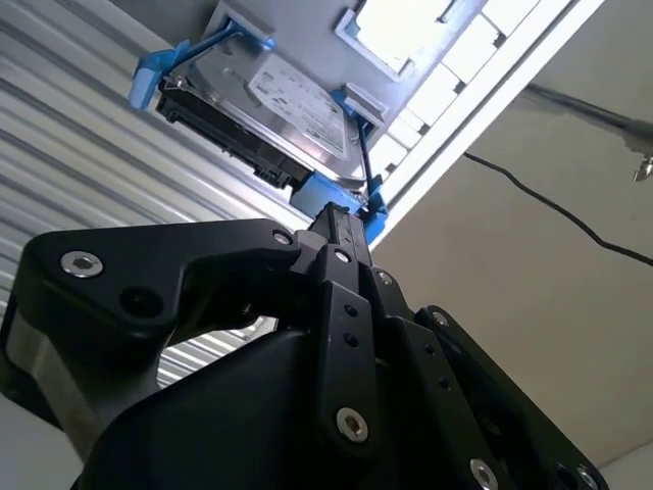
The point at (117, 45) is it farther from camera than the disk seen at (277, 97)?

Yep

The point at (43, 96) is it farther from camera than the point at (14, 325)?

Yep

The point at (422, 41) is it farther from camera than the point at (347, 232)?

Yep

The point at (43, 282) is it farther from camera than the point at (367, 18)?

Nope

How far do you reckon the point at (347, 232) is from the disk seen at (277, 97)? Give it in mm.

My estimate is 94 mm.

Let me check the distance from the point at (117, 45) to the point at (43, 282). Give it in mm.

Close to 289 mm.

